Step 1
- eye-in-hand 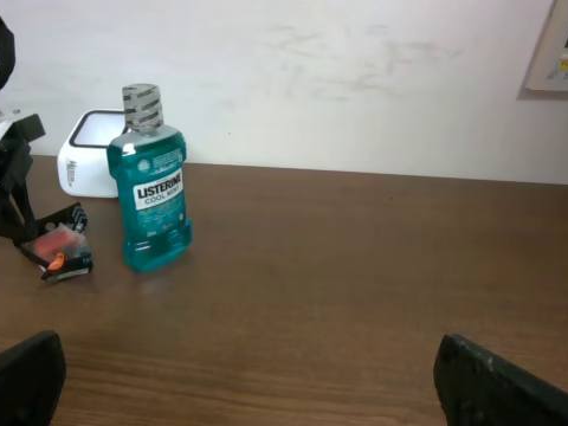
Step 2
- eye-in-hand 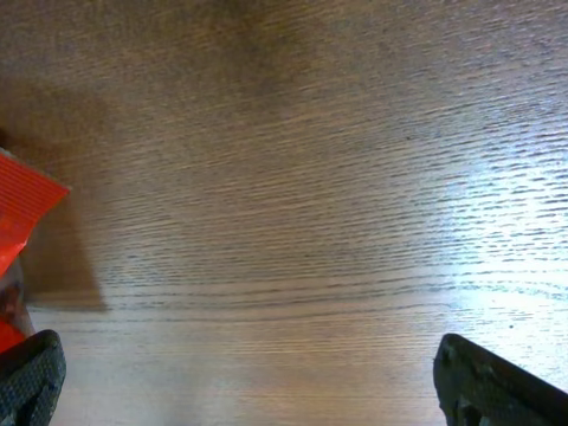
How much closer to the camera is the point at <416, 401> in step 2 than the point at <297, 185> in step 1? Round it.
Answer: 35 centimeters
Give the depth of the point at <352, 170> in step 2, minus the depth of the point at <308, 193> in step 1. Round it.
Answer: -40 centimeters
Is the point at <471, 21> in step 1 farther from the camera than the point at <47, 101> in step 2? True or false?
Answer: true
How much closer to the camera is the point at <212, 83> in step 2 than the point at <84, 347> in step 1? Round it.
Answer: 15 centimeters
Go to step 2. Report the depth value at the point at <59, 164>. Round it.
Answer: 16 centimeters
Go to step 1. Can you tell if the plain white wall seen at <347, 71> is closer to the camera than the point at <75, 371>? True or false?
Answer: false
